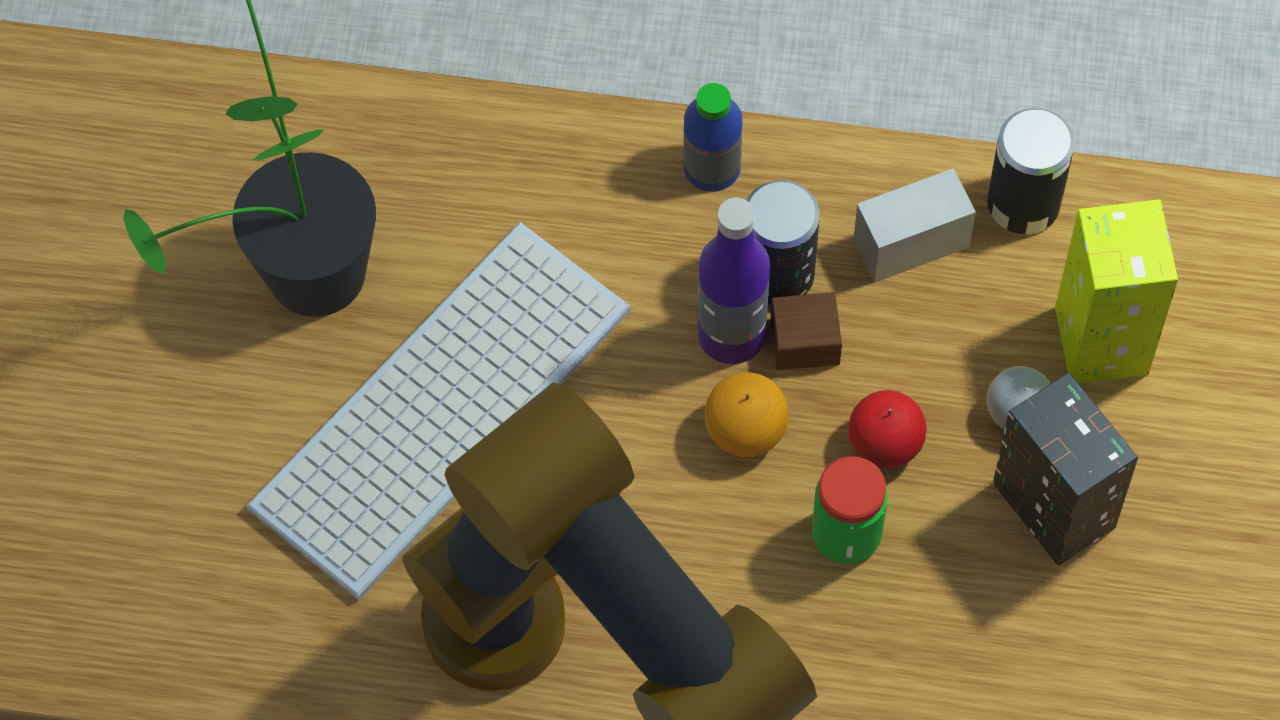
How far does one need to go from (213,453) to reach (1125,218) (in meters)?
0.811

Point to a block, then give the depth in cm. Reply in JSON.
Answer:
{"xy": [914, 225], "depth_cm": 291.4}

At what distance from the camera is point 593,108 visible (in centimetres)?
304.5

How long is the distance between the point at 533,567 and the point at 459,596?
0.282ft

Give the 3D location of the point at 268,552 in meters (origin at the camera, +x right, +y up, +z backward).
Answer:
(-0.319, -0.165, -2.866)

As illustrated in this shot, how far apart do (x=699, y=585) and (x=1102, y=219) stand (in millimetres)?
461

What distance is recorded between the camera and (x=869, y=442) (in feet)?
9.344

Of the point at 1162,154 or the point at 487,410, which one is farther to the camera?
the point at 1162,154

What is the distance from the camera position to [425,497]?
2871 mm

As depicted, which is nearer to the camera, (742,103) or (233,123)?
(233,123)

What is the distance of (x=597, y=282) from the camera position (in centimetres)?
295.5

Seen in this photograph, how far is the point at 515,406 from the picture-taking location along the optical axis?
2.905 metres

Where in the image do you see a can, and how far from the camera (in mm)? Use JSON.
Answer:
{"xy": [787, 235], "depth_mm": 2852}

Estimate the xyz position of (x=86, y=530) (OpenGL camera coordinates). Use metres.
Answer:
(-0.477, -0.147, -2.876)

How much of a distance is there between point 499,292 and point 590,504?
0.627 m

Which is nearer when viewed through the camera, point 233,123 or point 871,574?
point 871,574

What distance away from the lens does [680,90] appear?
150.57 inches

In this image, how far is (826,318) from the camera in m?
2.905

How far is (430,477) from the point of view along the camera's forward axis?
2875 mm
